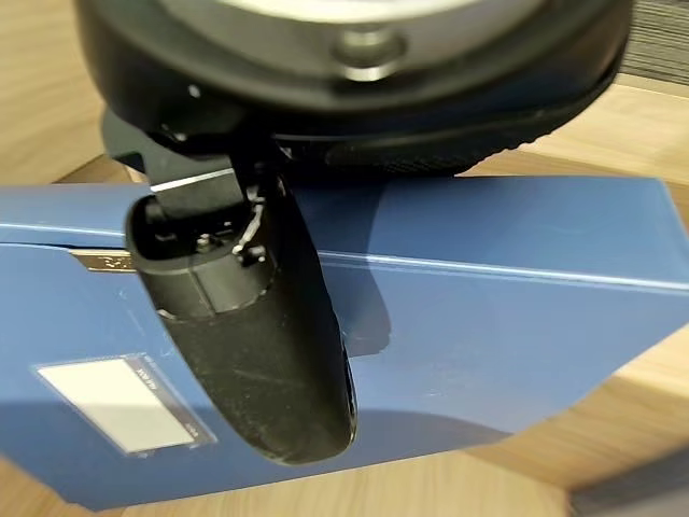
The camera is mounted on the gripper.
(1) Need depth of point (102, 257) from the camera. [centimeters] Tell me briefly.
Solution: Close to 9.0 cm.
(2) Can you measure point (409, 372) to point (649, 247), in centimeters? Tell me briefly.
Solution: 7.8 cm or so.
(3) Farther one, point (341, 362) or point (227, 340)? Tell me briefly.
Solution: Farther: point (341, 362)
(4) Depth to point (448, 28), please. [centimeters] Tell me briefly.
Solution: About 4.4 cm.
(5) Need to know how much deeper point (590, 363) is than point (649, 247). [centimeters] Tell me briefly.
Solution: Roughly 2.6 cm farther from the camera.
(6) I want to know how far point (448, 28) is from point (102, 257). [centimeters] Tell me briefly.
Solution: Around 9.8 cm.
